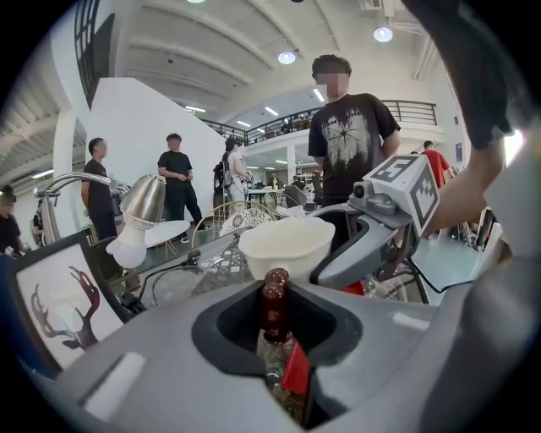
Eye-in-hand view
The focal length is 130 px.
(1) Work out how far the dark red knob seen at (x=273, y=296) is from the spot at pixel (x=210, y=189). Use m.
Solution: Roughly 3.58 m
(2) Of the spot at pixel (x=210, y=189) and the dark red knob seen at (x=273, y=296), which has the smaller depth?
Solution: The dark red knob seen at (x=273, y=296)
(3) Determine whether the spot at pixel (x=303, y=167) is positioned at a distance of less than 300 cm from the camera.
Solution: Nope
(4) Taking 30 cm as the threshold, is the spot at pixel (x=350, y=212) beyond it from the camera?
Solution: Nope
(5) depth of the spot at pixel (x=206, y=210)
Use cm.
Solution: Roughly 313 cm
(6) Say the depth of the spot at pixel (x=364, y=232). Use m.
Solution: Roughly 0.10 m
